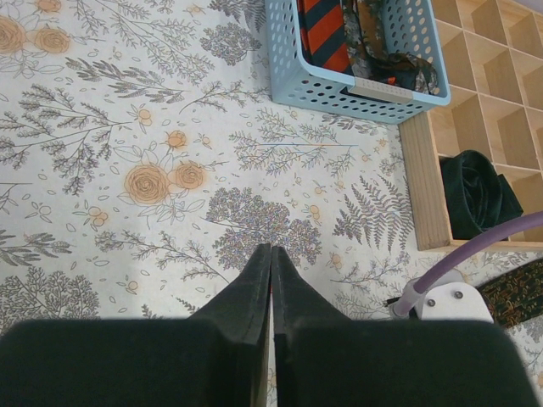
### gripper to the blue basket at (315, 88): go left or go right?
right

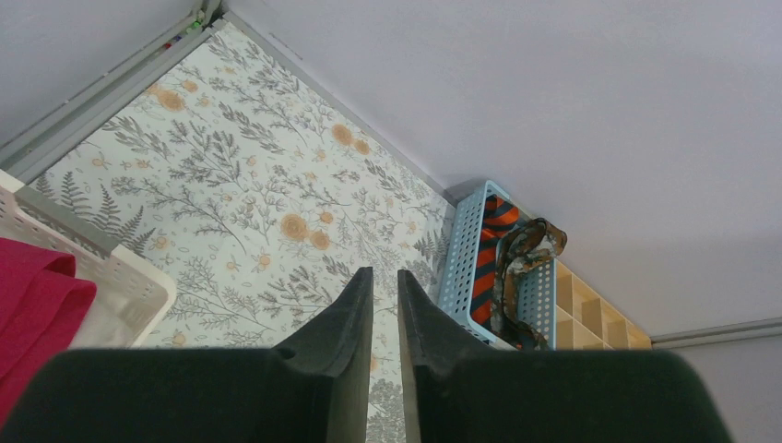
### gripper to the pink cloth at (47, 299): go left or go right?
left

